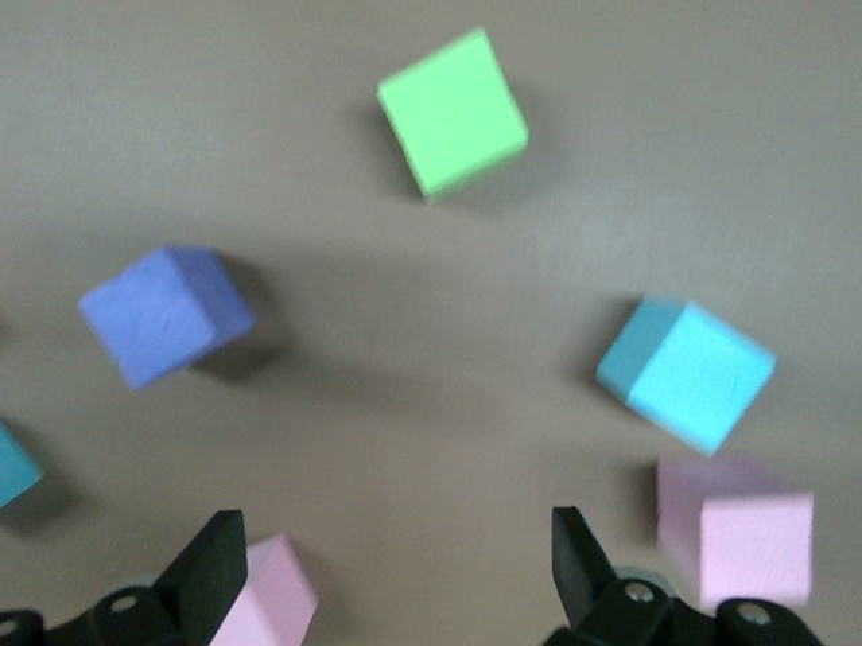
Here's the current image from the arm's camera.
Input: From this photo, how wide is the green block seen at (x=455, y=120), in millimeters? Just the number.
Output: 60
Input: Distance of the pink block seen at (x=734, y=525) from the lens, in millimeters? Just the number.
Output: 288
Input: How far apart are the pink block seen at (x=734, y=525) and the blue block seen at (x=678, y=364) in real space, point to point, in millimeters? Just the number.
Output: 100
Input: Depth reading at the green block seen at (x=455, y=120), in millimeters? Just the number.
Output: 265
